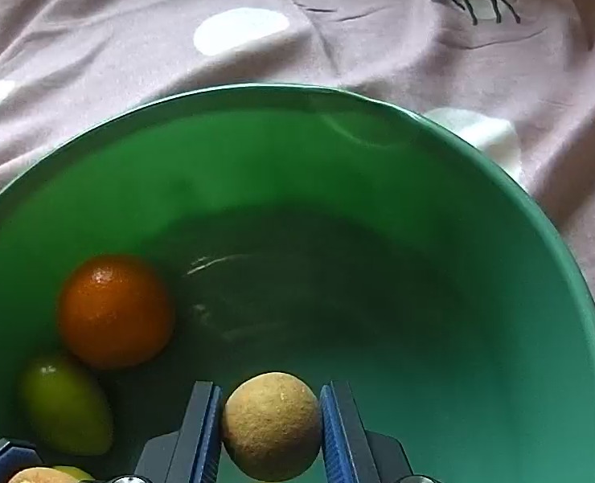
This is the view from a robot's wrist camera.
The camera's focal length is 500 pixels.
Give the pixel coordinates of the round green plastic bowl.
(556, 280)

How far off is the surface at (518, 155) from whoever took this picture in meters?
0.260

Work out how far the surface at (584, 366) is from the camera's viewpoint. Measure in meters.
0.105

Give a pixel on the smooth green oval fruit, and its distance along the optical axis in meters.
(66, 405), 0.158 m

